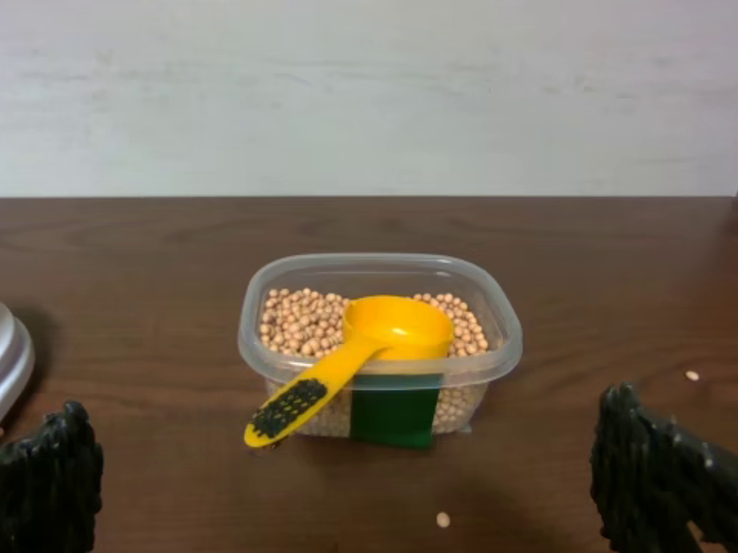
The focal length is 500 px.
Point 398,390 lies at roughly 25.5 centimeters from the camera.
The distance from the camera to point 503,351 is 26.9 centimeters.
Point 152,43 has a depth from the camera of 50.9 centimeters.
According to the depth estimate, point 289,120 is 56.9 centimeters from the camera.
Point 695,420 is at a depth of 33.8 centimeters.
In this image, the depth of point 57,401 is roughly 31.1 centimeters.
